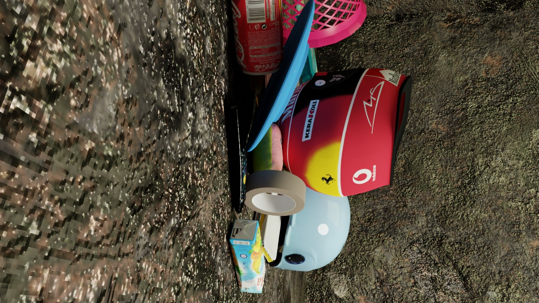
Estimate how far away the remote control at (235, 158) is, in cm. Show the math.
Opposite edges: (232, 105), (240, 212)
Real size parallel to the image plane ≈ 14.1 cm
Apparent size = √((240 - 232)² + (212 - 105)²) = 107 px
Focal length ≈ 390 px
Distance from the camera = focal length · real size / apparent size = 390 · 14.1 / 107 = 51.4 cm
